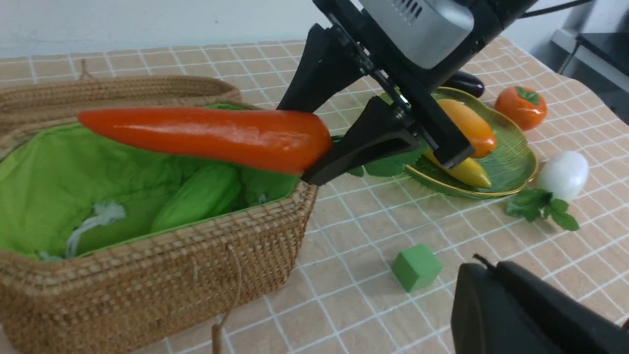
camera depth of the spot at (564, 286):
555mm
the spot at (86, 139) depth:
393mm
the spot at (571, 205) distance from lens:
679mm
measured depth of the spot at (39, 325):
310mm
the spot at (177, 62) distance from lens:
719mm
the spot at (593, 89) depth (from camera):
1220mm
